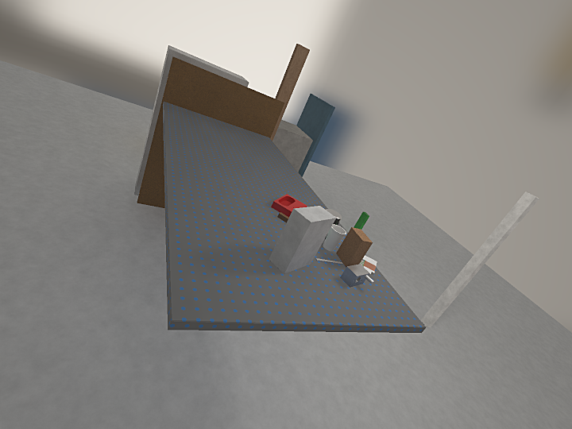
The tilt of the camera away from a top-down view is 67°.
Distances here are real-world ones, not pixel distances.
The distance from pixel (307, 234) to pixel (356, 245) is 11.7 in.
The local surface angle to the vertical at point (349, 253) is 0°.
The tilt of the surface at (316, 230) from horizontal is 90°.
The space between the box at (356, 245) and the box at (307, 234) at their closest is 6.5 in.
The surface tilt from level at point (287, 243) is 90°.
